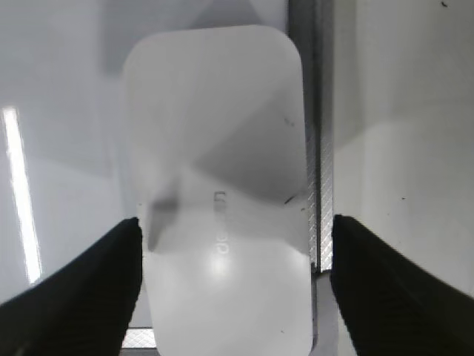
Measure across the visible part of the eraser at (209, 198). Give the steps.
Real span: about 5.8 cm
Endpoints: (142, 206), (306, 187)
Span in the image = sqrt((306 - 142)^2 + (206 - 187)^2) = 165 px
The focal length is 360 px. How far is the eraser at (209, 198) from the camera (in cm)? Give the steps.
Distance from the camera = focal length * real span / span in the image = 360 * 5.8 / 165 = 12.7 cm
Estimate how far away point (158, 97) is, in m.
0.124
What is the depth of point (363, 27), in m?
0.152
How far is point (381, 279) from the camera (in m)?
0.085
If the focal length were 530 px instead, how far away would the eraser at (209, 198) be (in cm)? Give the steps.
Distance from the camera = focal length * real span / span in the image = 530 * 5.8 / 165 = 18.6 cm
